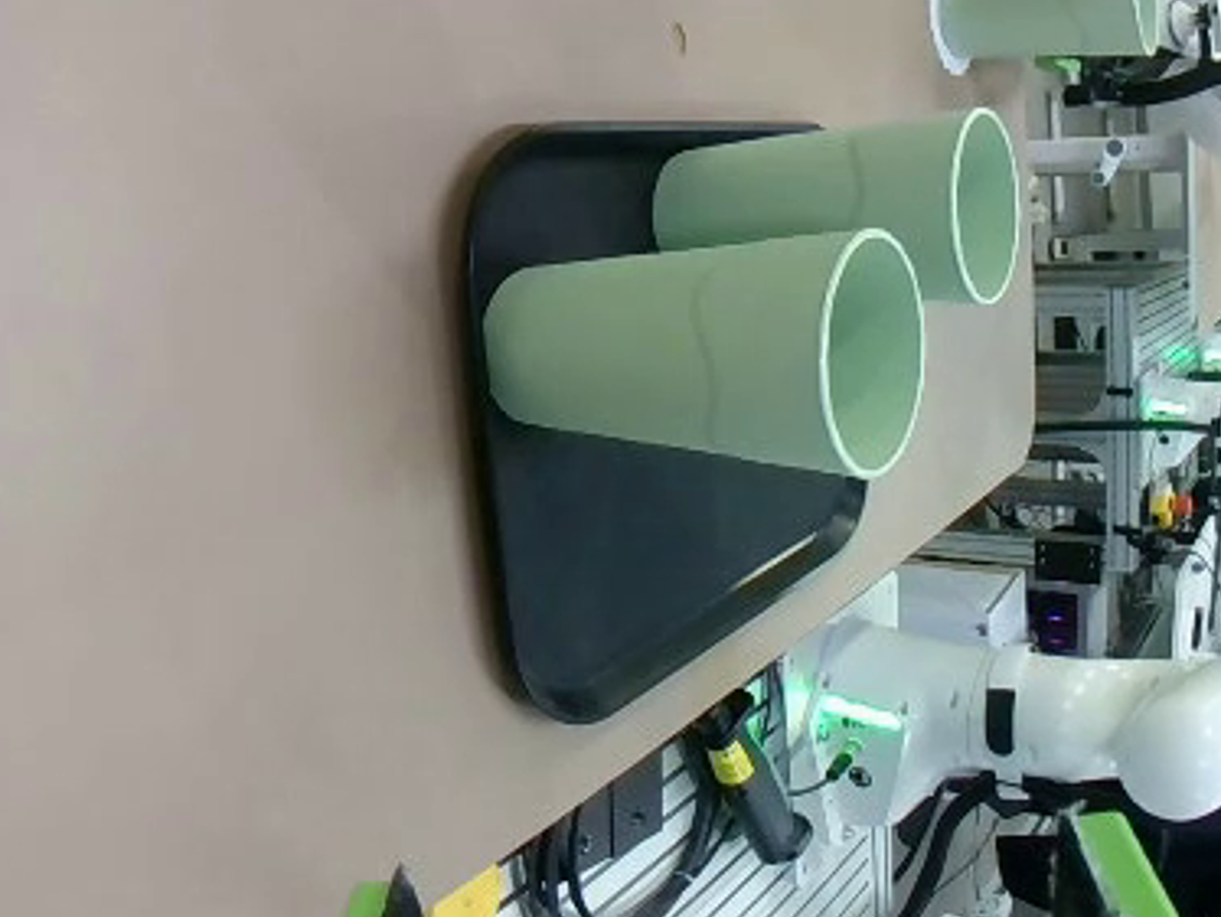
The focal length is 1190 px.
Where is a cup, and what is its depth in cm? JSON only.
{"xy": [932, 181], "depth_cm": 47.1}
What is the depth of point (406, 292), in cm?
42.4
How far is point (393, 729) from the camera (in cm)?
42.8
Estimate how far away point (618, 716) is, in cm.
55.3
